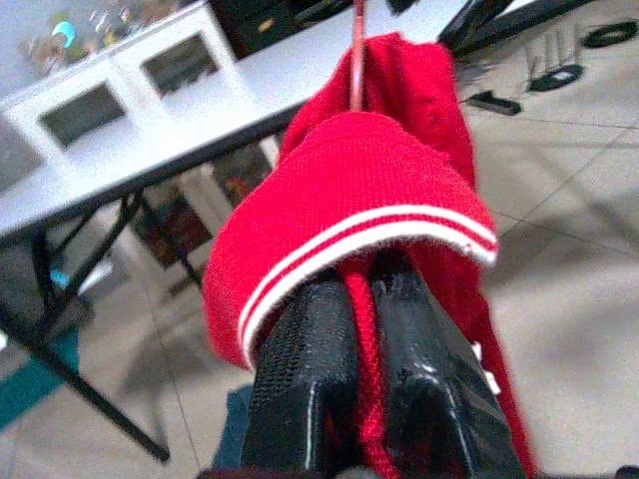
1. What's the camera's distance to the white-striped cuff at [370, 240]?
6 cm.
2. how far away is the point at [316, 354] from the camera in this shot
6 cm.
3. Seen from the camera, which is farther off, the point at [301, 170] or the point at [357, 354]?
The point at [301, 170].
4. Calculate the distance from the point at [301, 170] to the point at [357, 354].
4 cm.
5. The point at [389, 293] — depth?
7 cm.
